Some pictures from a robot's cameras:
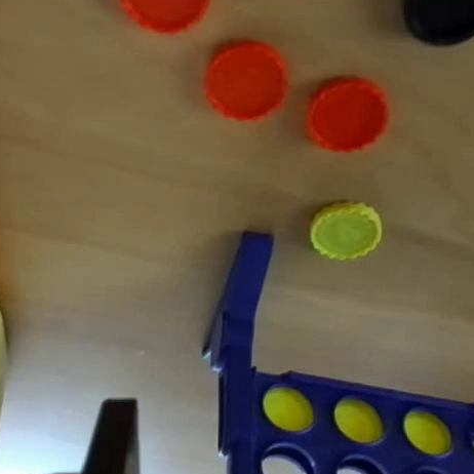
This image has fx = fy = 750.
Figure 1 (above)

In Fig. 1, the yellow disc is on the right.
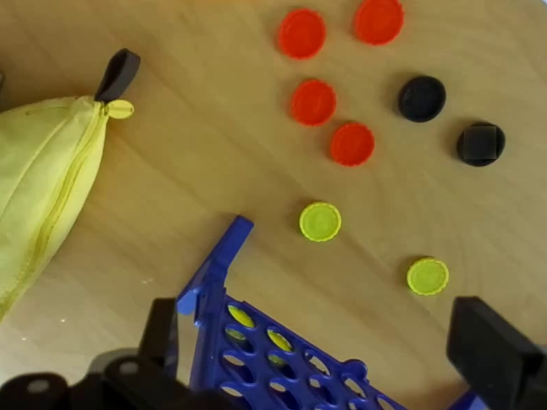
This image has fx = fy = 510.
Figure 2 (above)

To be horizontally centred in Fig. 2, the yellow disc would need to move left.
